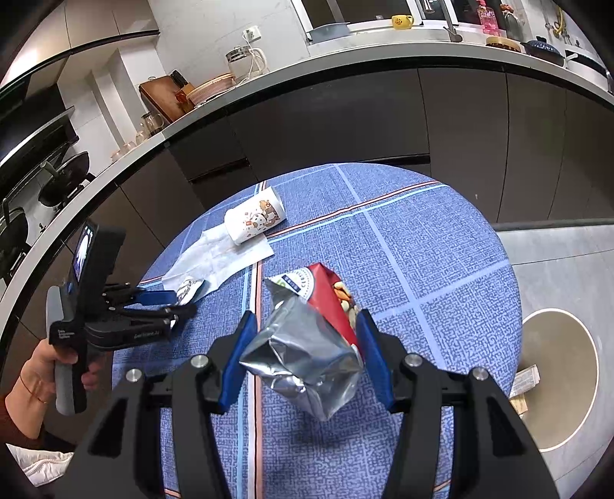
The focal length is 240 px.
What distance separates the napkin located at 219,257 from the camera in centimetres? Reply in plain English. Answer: From where the picture was taken, the napkin located at 219,257 is about 33.0 centimeters away.
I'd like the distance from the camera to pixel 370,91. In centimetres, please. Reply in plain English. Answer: From where the picture was taken, pixel 370,91 is about 59.9 centimeters away.
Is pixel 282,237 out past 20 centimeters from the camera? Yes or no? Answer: Yes.
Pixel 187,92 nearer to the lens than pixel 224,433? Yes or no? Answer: No.
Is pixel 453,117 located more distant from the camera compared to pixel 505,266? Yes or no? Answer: Yes.
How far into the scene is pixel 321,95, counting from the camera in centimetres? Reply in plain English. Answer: From where the picture was taken, pixel 321,95 is about 64.1 centimeters away.
